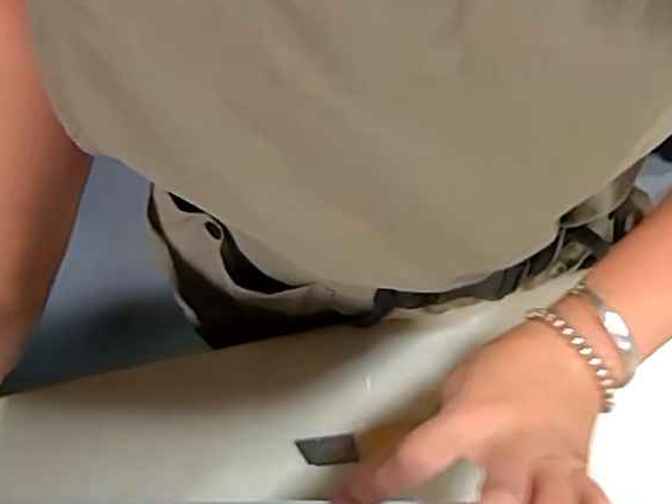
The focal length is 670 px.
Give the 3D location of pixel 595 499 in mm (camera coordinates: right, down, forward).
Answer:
(110, 105, 278)

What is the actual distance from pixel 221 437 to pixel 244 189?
0.228 metres

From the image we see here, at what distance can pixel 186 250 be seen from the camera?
459 mm

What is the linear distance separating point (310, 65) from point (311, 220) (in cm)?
9.4

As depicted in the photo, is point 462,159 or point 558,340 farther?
point 558,340

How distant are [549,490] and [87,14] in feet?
0.794

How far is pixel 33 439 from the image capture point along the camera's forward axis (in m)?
0.444

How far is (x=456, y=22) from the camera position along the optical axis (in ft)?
0.564

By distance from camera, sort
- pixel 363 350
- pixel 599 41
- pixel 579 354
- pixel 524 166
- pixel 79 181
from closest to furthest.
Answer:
pixel 599 41
pixel 524 166
pixel 579 354
pixel 79 181
pixel 363 350

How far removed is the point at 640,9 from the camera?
16.3cm

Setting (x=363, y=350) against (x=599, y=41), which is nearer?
(x=599, y=41)

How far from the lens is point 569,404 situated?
1.008 ft

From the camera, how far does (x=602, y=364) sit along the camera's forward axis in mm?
312

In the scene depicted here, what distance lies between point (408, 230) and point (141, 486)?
27.3 centimetres

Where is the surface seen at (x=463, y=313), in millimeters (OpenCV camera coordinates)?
(85, 41, 440)

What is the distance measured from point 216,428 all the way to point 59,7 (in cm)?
30.1

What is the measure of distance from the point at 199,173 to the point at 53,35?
72mm

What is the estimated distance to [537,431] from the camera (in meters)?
0.292

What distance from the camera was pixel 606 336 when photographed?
1.027 ft

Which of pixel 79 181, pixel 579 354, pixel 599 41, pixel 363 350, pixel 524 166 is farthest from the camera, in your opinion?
pixel 363 350

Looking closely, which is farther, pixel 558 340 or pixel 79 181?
pixel 79 181

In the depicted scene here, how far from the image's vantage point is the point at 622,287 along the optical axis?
31.9 cm

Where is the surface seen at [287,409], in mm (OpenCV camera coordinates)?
(-32, 103, 439)
